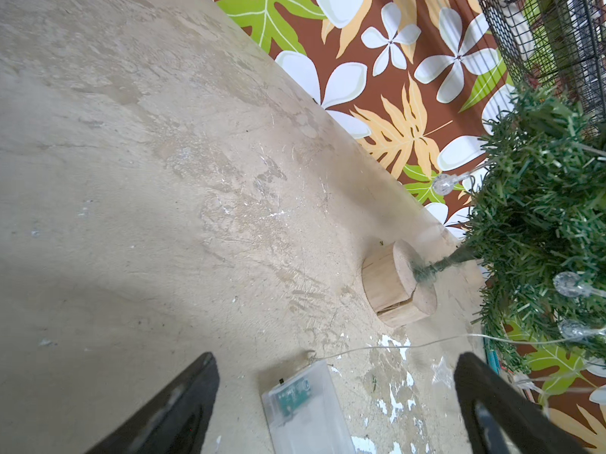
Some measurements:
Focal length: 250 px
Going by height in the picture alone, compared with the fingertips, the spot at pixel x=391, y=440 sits lower.
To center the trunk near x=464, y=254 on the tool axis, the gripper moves 13.8 centimeters right and 6.4 centimeters down.
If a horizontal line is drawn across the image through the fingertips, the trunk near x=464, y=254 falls above it.
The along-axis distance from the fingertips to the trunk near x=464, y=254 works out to 17.1 centimeters.
